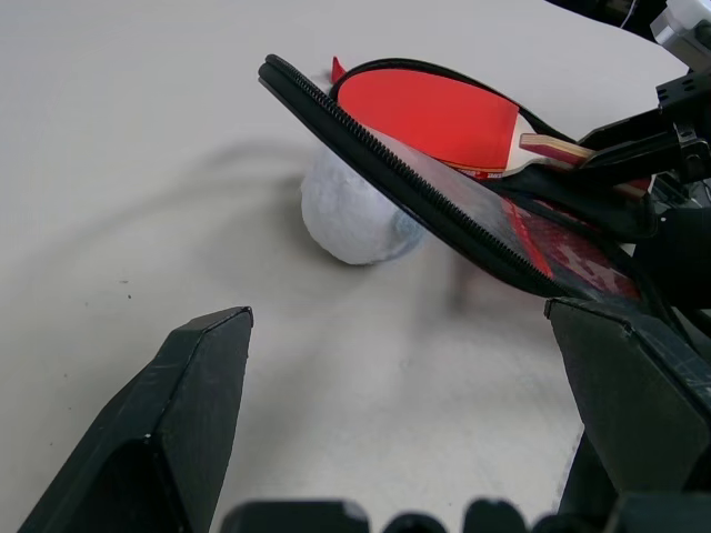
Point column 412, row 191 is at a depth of 5.4 inches.
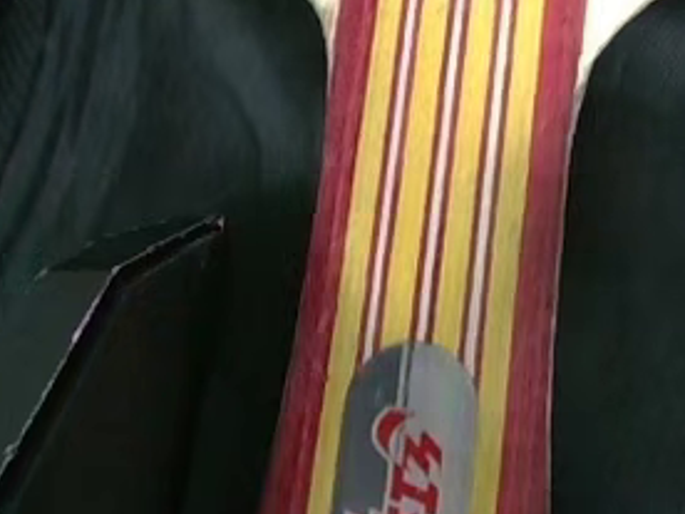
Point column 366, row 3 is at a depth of 3.7 inches.
